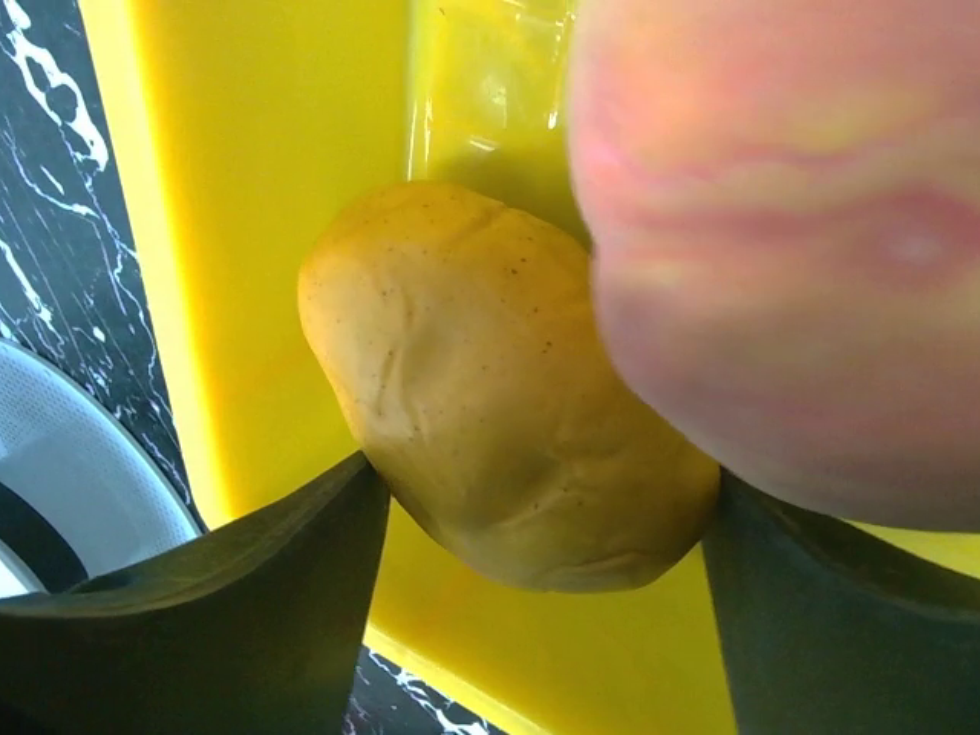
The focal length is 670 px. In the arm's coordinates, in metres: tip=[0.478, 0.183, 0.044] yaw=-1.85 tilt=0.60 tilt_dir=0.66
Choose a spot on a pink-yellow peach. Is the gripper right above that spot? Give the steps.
Pink-yellow peach: at (898, 230)
Where the gripper would land: (542, 459)
Gap right in the image ≈ 0.058 m
Gap up in the image ≈ 0.069 m
Image right, in the arm's axes = (cos(yaw), sin(yaw)) = (cos(-1.85), sin(-1.85)) = (-0.276, -0.961)
Image up, in the arm's axes = (-sin(yaw), cos(yaw)) = (0.961, -0.276)
Move = gap right × image right + gap up × image up = 0.058 × (-0.276, -0.961) + 0.069 × (0.961, -0.276) = (0.050, -0.075) m
Goal = tip + move = (0.478, 0.183) + (0.050, -0.075) = (0.528, 0.108) m
Length of the move = √(0.050² + (-0.075)²) = 0.090 m
Lined up (within 0.02 m)? 0.090 ≥ 0.02, so no
